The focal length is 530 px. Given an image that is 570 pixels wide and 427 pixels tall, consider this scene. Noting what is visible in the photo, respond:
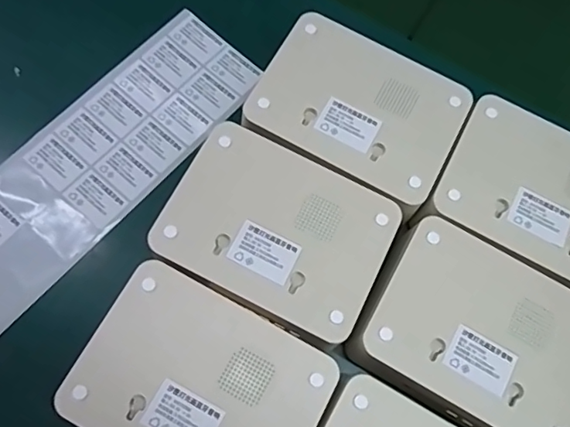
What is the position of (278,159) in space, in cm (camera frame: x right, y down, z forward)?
(-0.5, -3.6, 35.5)

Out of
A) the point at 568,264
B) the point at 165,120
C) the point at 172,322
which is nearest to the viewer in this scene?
the point at 172,322

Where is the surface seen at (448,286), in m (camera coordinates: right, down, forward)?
(0.103, 0.046, 0.335)

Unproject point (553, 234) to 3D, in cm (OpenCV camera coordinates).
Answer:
(17.8, 1.4, 35.2)

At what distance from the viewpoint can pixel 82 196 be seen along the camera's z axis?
15.18 inches

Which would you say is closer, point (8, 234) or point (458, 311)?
point (458, 311)

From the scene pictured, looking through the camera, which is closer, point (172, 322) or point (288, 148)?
point (172, 322)

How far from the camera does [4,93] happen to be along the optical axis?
15.87 inches

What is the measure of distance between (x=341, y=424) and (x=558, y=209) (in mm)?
203

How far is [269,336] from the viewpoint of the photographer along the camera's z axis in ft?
1.039

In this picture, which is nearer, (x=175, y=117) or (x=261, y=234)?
(x=261, y=234)

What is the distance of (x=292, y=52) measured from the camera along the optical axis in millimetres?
379

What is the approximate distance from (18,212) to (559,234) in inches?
14.70

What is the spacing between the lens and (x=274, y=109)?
1.194 feet

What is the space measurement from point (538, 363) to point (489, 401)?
4.1 cm

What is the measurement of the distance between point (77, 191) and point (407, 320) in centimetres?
24.9

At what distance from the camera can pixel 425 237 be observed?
13.54 inches

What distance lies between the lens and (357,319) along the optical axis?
0.324 m

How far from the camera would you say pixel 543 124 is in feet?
1.227

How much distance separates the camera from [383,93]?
0.375 metres

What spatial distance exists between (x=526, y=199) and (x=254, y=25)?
254mm

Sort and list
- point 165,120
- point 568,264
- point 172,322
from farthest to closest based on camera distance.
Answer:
point 165,120, point 568,264, point 172,322

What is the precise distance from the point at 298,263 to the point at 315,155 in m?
0.076
